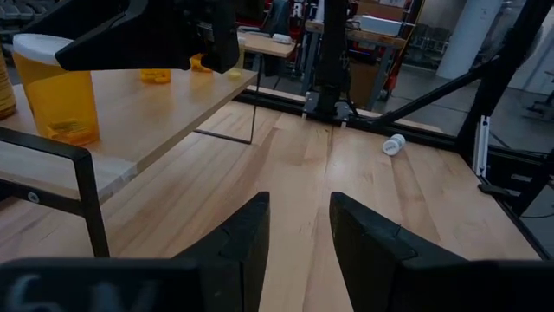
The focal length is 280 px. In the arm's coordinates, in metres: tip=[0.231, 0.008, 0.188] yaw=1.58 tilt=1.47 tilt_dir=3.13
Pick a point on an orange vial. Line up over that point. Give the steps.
Orange vial: pixel (55, 91)
Spot straight below the gripper: below the picture
Gap right in the picture ~ -0.168 m
Gap up in the picture ~ 0.106 m
Picture right, in the arm's axes = (cos(yaw), sin(yaw)) = (cos(1.58), sin(1.58)) = (-0.009, 1.000)
Picture up, in the arm's axes = (-sin(yaw), cos(yaw)) = (-1.000, -0.009)
Move = gap right * picture right + gap up * picture up = -0.168 * (-0.009, 1.000) + 0.106 * (-1.000, -0.009) = (-0.104, -0.169) m
Target = tip + move = (0.231, 0.008) + (-0.104, -0.169) = (0.127, -0.161) m
Length of the move = sqrt((-0.104)**2 + (-0.169)**2) = 0.198 m
Lined up to begin with (within 0.02 m)? 0.198 >= 0.02, so no
